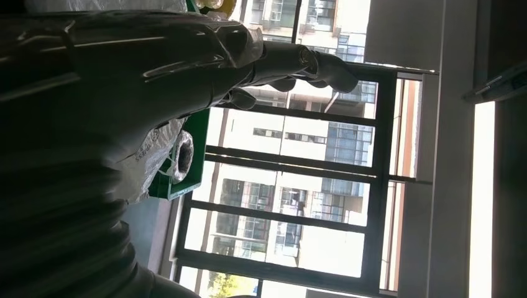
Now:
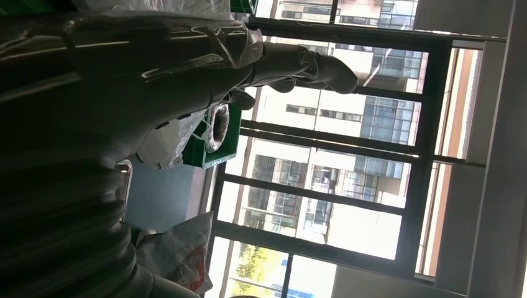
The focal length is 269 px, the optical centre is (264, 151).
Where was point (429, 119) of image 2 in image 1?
[383, 142]
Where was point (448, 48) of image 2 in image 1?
[394, 78]
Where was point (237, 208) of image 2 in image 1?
[205, 235]
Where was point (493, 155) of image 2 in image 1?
[438, 173]
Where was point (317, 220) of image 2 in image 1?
[288, 243]
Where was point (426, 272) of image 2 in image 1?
[391, 288]
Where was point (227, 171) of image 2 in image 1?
[194, 198]
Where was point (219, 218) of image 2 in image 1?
[186, 246]
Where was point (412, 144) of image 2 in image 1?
[370, 165]
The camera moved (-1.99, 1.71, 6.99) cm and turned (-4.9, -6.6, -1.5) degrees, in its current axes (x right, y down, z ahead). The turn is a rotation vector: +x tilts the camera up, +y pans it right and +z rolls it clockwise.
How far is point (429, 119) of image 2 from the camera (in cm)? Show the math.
In image 1: (383, 142)
Lens distortion: small
Corrected for the turn = (383, 142) rotated by (4.9, 6.6, 1.5) degrees = (424, 121)
Disparity in x = 424 - 429 = -5 px, too small to triangulate
Depth by eye ≈ 246.4 cm
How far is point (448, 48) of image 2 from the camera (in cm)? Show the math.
In image 1: (394, 78)
Lens distortion: small
Corrected for the turn = (394, 78) rotated by (4.9, 6.6, 1.5) degrees = (442, 51)
Disparity in x = 442 - 448 = -6 px, too small to triangulate
Depth by eye ≈ 244.1 cm
